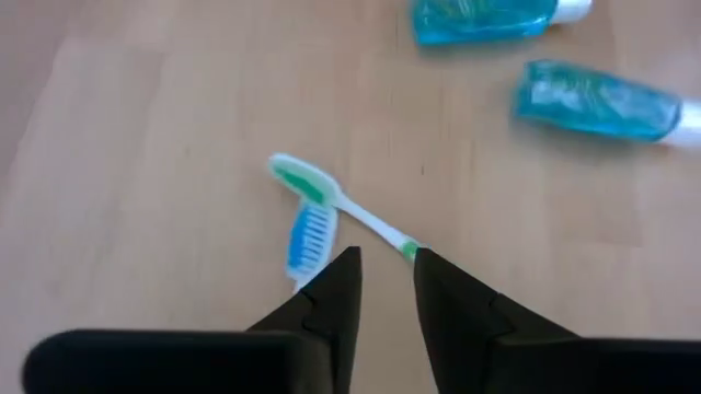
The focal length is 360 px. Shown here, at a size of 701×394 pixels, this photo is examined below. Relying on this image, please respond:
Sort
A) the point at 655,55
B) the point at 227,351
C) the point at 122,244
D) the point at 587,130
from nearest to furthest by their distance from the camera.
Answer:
the point at 227,351, the point at 122,244, the point at 587,130, the point at 655,55

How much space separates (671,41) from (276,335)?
0.274 meters

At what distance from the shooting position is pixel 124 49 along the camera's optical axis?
170mm

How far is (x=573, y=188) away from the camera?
0.170 meters

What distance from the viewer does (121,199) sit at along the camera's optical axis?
0.150 m

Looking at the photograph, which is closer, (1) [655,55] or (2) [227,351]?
(2) [227,351]

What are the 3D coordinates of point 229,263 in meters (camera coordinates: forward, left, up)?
(0.147, 0.052, -0.026)

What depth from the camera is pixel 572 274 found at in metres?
0.158

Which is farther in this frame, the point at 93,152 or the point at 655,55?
the point at 655,55

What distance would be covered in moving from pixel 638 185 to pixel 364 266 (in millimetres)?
142

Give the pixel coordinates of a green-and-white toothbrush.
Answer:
(341, 203)

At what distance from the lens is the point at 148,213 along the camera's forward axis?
149mm

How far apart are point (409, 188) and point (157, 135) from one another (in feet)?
0.384

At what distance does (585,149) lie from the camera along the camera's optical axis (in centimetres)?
17.7

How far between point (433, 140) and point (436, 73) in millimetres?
38

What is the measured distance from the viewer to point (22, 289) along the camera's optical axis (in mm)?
137

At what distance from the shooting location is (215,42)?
17.6 centimetres

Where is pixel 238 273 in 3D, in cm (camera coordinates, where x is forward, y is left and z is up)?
(14.6, 4.8, -3.0)
